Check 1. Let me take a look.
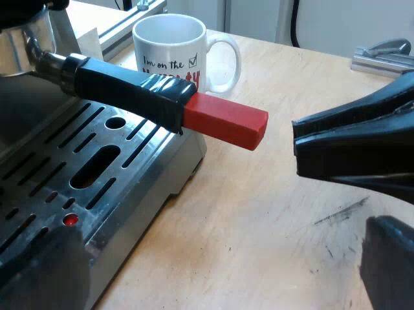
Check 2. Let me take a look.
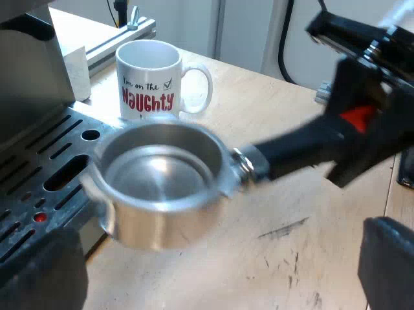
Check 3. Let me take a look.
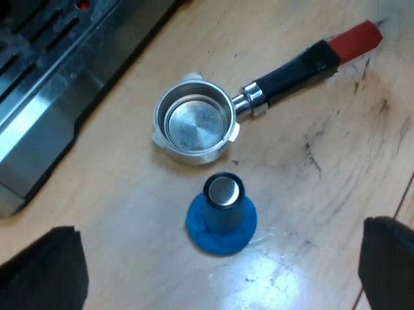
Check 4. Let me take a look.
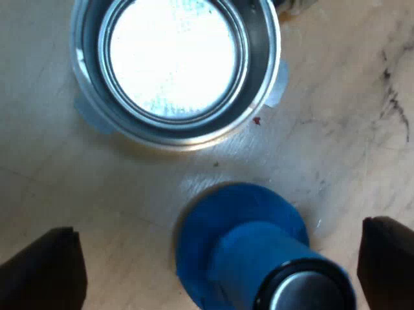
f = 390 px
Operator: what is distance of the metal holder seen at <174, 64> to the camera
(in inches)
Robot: Roughly 5.1 inches
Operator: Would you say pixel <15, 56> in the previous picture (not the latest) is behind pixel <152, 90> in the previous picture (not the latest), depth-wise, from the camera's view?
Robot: No
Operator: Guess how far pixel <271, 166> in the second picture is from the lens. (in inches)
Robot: Roughly 8.5 inches
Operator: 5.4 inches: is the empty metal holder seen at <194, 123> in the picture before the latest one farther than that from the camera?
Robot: Yes
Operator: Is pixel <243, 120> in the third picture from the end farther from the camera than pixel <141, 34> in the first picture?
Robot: Yes
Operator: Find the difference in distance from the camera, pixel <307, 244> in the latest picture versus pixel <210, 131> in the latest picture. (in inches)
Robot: Roughly 1.2 inches
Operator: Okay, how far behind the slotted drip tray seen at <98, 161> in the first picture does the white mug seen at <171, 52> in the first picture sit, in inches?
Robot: Roughly 3.0 inches
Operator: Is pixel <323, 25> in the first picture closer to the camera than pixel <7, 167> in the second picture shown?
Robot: No
